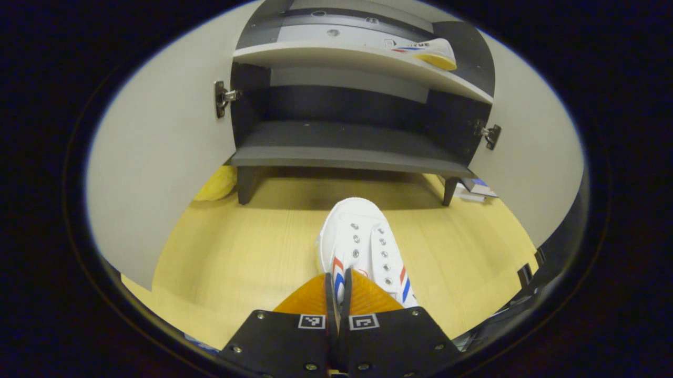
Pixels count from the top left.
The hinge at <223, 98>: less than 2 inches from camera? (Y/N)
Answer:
N
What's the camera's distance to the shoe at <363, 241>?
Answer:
6.0 inches
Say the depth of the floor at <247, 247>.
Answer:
8.0 inches
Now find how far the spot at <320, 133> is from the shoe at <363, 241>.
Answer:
9.4 inches
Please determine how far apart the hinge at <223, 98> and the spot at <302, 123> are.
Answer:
9.3 inches
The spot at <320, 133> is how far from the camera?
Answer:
11.8 inches
